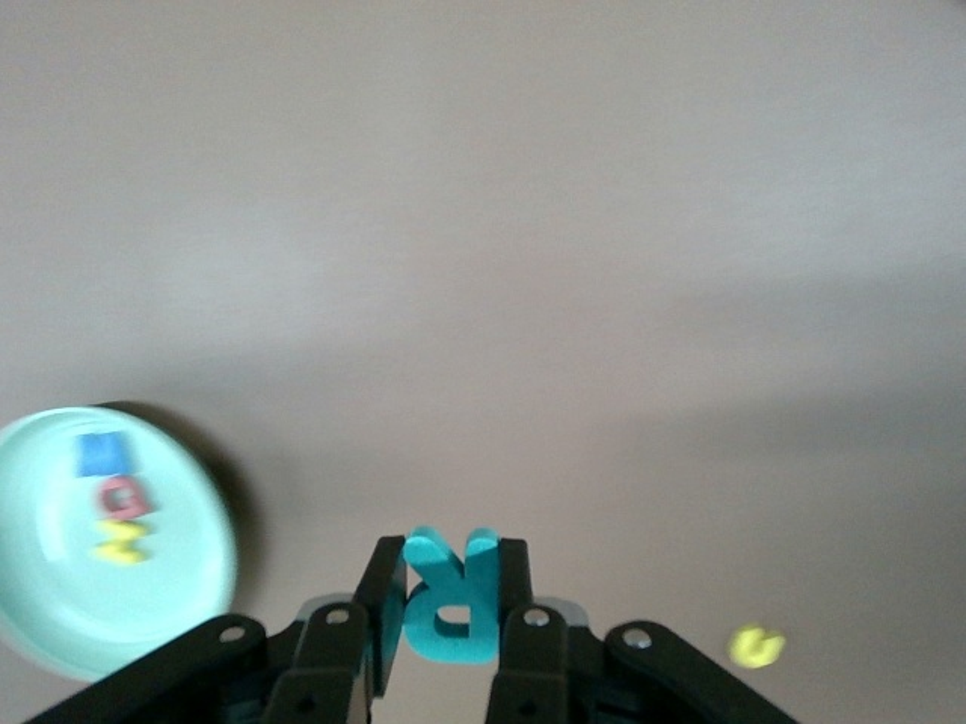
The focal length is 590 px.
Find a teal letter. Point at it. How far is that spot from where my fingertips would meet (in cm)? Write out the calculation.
Where the fingertips would meet: at (451, 589), depth ≈ 16.4 cm
Teal letter: at (449, 601), depth ≈ 14.7 cm
Forward = object depth − fingertip depth = 14.7 − 16.4 = -1.7 cm
Right of the fingertips ≈ 0.1 cm
Down from the fingertips ≈ -0.4 cm
Distance = √(forward² + right² + down²) = √((-1.7)² + 0.1² + (-0.4)²) = 1.7 cm
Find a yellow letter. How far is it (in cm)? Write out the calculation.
Pixel: (755, 649)
Edges: (730, 640), (780, 655)
Size in the image = √((780 − 730)² + (655 − 640)²) = 52 px
True size ≈ 3.5 cm
Depth = focal length × true size / size in the image = 590 × 3.5 / 52 = 39.7 cm
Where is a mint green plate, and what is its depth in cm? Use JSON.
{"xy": [183, 595], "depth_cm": 41.8}
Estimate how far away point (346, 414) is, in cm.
39.4
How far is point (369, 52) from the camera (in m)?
0.361
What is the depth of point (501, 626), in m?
0.123
